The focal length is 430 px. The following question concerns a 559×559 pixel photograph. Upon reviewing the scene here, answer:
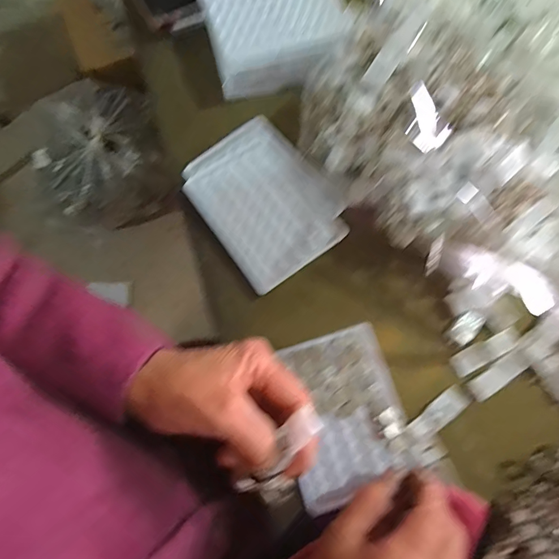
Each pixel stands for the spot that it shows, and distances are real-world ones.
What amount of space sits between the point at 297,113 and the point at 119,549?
362 mm

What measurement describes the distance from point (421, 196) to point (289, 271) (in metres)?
0.125

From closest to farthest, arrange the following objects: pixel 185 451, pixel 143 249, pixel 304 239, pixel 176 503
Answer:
pixel 176 503, pixel 304 239, pixel 185 451, pixel 143 249

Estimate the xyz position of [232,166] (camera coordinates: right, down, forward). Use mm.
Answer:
(-45, -107, 403)

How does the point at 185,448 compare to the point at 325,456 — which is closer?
the point at 325,456

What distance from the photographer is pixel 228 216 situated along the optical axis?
38.8cm

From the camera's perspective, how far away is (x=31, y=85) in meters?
1.210

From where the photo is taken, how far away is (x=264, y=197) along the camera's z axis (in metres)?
0.396

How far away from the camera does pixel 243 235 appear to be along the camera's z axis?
1.265 feet

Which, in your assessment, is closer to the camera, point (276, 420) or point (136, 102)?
point (276, 420)

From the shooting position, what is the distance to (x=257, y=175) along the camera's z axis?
40.2 centimetres

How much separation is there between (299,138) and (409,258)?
0.500ft

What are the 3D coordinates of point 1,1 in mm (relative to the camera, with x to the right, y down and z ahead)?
(-834, -834, 1280)

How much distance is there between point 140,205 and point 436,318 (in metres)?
0.873

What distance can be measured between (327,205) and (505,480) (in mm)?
278

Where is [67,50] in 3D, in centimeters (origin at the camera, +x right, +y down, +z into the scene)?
(-60.3, -65.1, 120.8)

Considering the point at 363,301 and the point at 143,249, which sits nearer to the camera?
the point at 363,301

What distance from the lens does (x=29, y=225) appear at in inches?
42.58

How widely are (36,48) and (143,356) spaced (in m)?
1.319

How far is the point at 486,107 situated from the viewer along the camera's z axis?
343 mm

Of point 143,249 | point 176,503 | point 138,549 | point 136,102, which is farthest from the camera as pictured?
point 143,249

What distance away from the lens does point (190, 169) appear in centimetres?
39.8

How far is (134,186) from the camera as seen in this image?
1.024m
